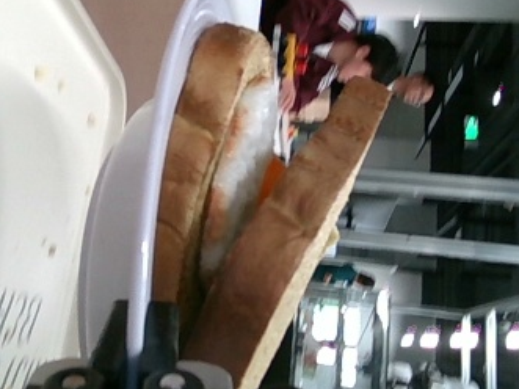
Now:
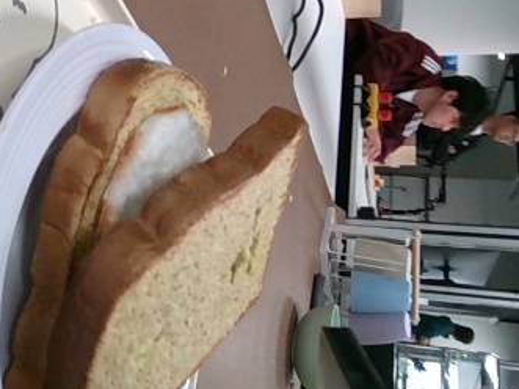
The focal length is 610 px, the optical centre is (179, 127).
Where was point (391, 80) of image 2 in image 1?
[308, 34]
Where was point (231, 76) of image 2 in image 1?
out of view
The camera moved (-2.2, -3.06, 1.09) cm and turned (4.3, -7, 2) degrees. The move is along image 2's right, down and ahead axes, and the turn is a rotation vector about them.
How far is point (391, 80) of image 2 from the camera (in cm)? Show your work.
Match in image 1: (308, 34)
Lens distortion: small
With the camera's turn undone = (308, 34) rotated by (-4.3, 7, -2) degrees = (384, 72)
Disparity in y = 72 - 80 = -8 px, too small to triangulate
Depth by eye ≈ 229.9 cm
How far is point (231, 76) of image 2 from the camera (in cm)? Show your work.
Match in image 1: out of view, so can't triangulate
Depth by eye ≈ 54.3 cm
